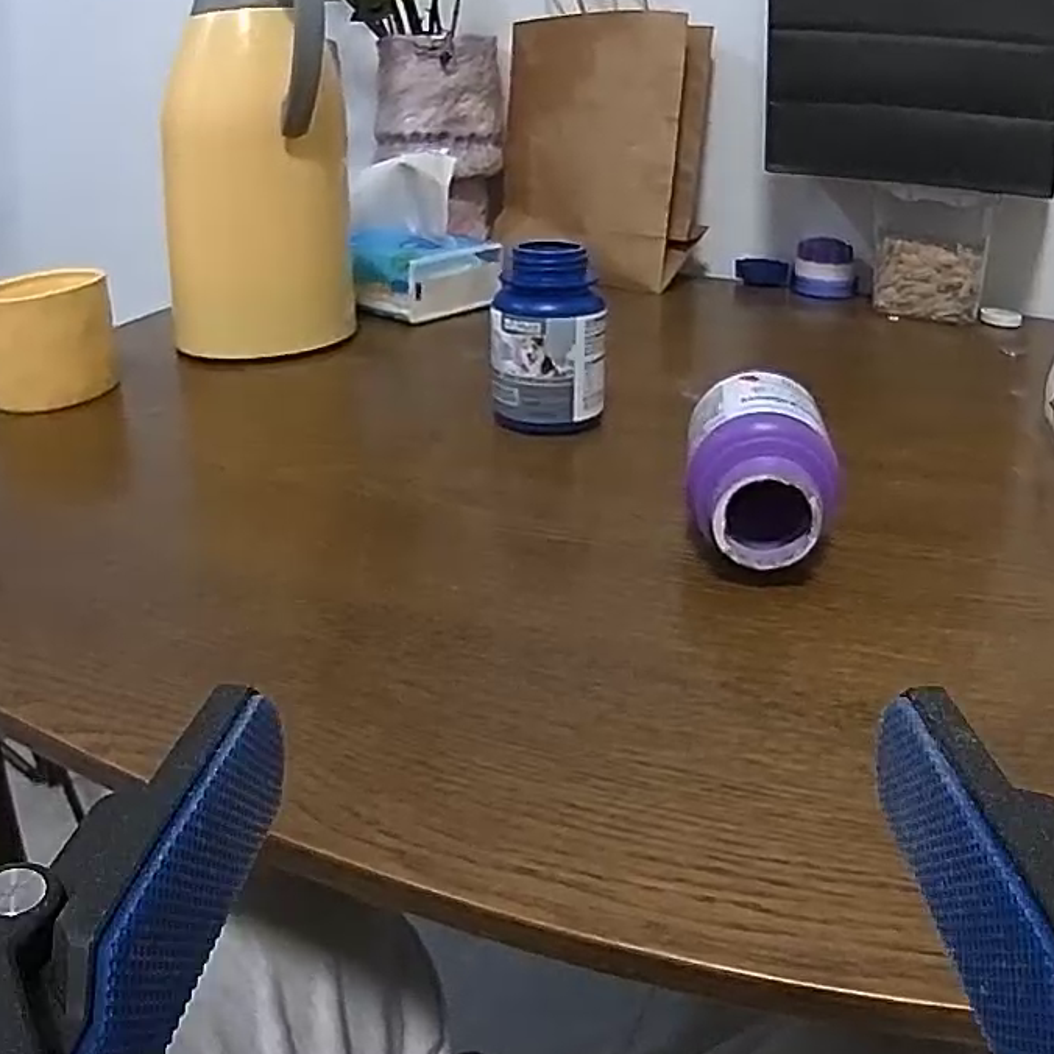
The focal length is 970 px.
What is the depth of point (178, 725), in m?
0.285
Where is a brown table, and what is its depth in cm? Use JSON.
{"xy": [596, 705], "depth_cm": 30.5}
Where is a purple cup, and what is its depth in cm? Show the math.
Pixel: (760, 474)
Edge pixels: (685, 473), (841, 473)
Size in the image = 841 − 685 = 156 px
Real size ≈ 6.2 cm
Distance = focal length × real size / size in the image = 970 × 6.2 / 156 = 38.6 cm
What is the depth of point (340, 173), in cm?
66.0
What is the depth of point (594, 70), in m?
0.878
